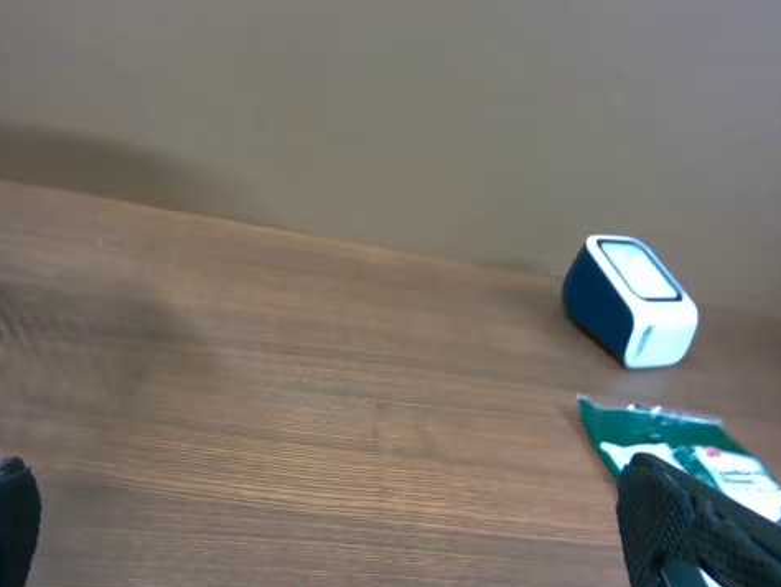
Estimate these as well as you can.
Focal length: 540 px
the scanner how wide
1. 9.3 cm
2. 13.9 cm
3. 6.2 cm

2.

Please report the distance between the lens and the packet.
1. 20.3 cm
2. 10.3 cm
3. 40.1 cm
4. 5.2 cm

3.

How distant is the scanner @ (631, 297) from the packet @ (678, 446)?
1. 33.1 cm
2. 14.9 cm
3. 22.2 cm
4. 49.3 cm

2.

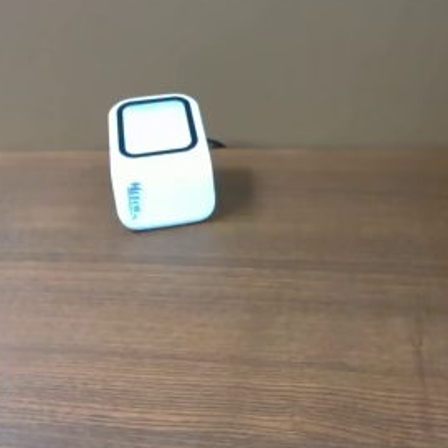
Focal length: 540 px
Please report the distance between the lens and the scanner.
1. 98.6 cm
2. 47.2 cm

2.

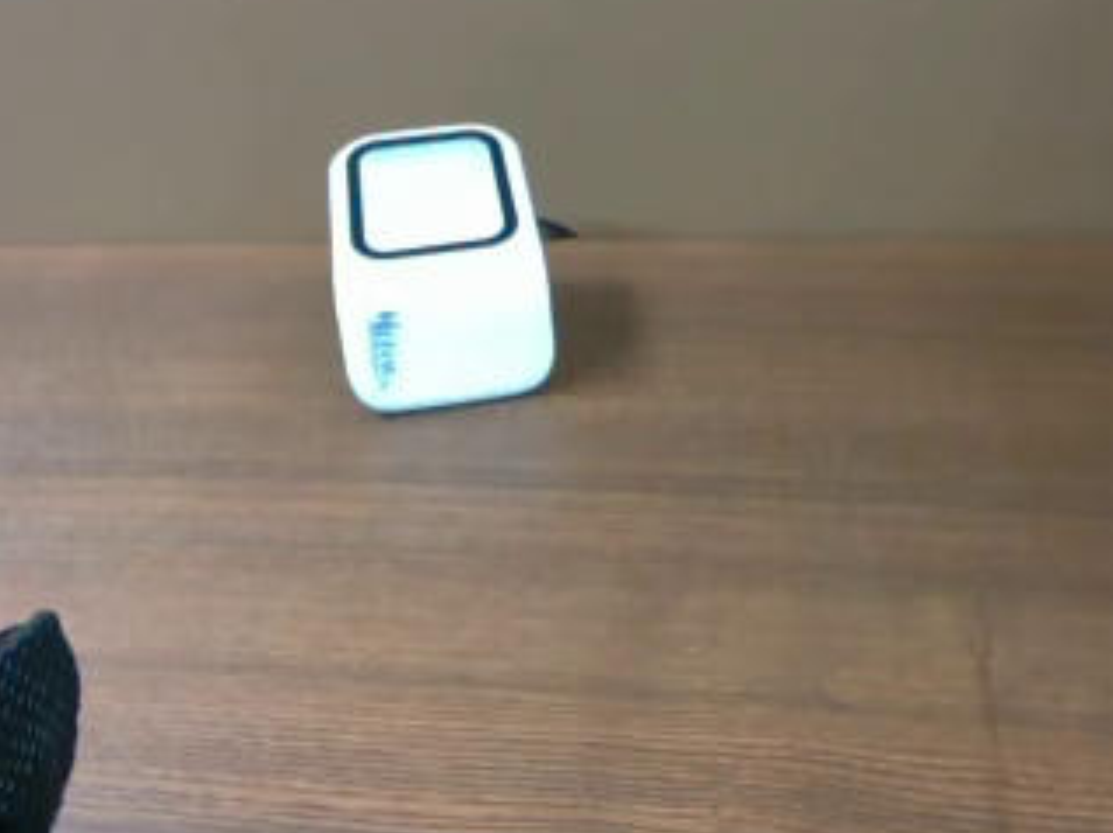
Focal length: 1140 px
Please report the distance between the lens and the scanner.
1. 47.5 cm
2. 98.3 cm

1.

